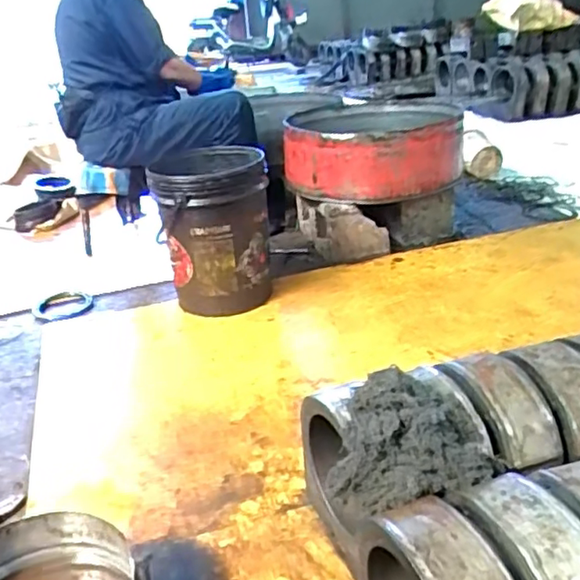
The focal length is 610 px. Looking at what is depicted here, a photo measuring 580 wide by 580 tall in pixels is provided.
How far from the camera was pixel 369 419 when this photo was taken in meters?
0.737

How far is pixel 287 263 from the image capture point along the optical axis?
195.5 cm

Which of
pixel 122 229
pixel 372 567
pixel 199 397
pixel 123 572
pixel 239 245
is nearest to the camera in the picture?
pixel 372 567

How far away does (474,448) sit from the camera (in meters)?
0.741

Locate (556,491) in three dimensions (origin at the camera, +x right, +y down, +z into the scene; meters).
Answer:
(0.294, 0.222, 0.677)

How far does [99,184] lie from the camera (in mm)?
2068

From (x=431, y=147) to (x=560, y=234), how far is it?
23.11 inches

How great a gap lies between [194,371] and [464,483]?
0.847 metres

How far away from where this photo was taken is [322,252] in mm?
1933

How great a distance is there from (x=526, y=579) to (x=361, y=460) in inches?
8.22

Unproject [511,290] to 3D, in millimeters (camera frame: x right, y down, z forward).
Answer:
(588, 1, 1631)

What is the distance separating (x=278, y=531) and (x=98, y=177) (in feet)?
4.814

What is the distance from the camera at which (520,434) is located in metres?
0.796

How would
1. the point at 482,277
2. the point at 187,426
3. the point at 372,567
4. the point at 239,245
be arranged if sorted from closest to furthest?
1. the point at 372,567
2. the point at 187,426
3. the point at 239,245
4. the point at 482,277

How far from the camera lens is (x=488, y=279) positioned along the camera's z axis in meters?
1.704

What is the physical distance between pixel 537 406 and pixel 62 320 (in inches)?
52.85

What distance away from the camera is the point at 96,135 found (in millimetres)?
1961

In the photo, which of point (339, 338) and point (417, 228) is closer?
point (339, 338)

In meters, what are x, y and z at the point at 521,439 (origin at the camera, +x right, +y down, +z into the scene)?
(0.299, 0.193, 0.793)

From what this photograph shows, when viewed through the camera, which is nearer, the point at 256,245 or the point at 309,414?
the point at 309,414

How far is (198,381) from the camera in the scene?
4.573 feet

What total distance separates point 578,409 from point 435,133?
1084mm
